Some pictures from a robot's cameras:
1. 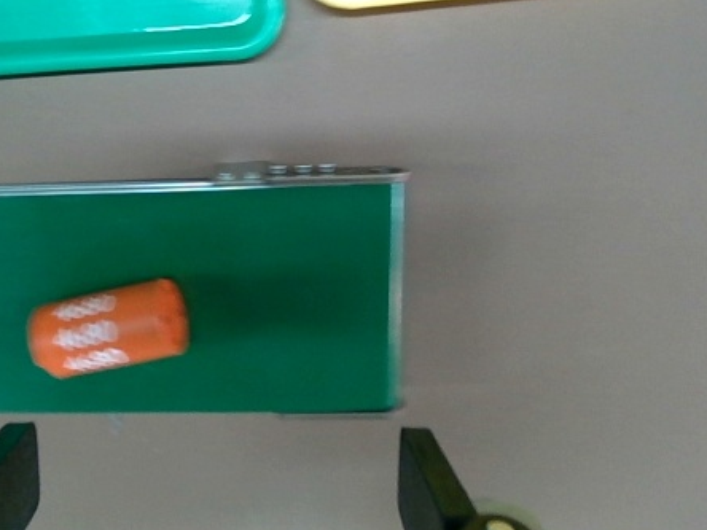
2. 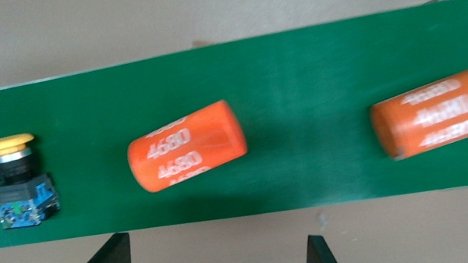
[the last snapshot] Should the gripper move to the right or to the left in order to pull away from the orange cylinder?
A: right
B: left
B: left
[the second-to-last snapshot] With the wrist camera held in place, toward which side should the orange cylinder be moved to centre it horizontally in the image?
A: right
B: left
A: right
